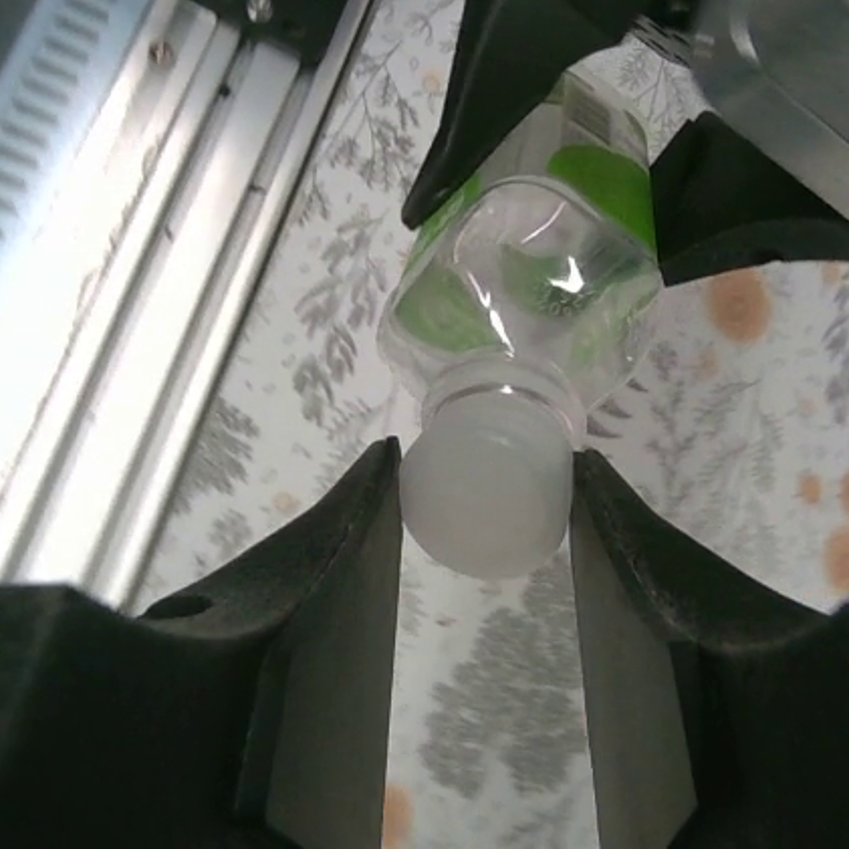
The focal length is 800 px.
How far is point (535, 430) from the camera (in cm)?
14.0
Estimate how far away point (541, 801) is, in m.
0.40
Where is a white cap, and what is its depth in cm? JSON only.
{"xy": [489, 464], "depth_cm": 13.8}
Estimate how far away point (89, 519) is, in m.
0.34
